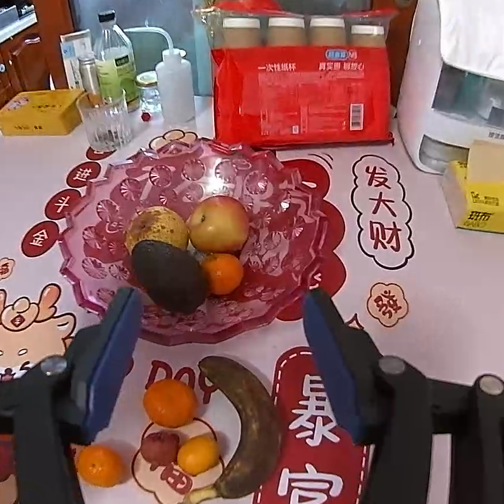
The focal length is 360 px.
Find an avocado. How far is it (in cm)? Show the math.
Position in the image: (166, 270)
Endpoints: (143, 240), (197, 307)
Apparent span = sqrt((197 - 143)^2 + (307 - 240)^2) = 86 px
Physical span ≈ 8.1 cm
Depth = focal length * physical span / apparent span = 360 * 8.1 / 86 = 33.9 cm
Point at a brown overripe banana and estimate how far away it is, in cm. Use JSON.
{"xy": [254, 460], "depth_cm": 22.5}
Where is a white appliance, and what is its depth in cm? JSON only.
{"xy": [491, 68], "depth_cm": 33.3}
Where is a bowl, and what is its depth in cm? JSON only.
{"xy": [280, 257], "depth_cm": 37.1}
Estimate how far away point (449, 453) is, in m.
0.221
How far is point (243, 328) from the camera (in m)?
0.277
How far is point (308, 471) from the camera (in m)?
0.235
